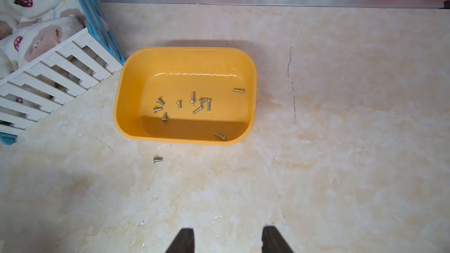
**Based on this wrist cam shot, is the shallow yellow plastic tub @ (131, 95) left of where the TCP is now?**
Yes.

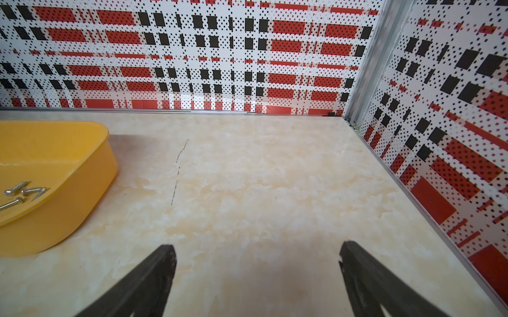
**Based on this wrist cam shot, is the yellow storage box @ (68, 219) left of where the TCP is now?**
Yes.

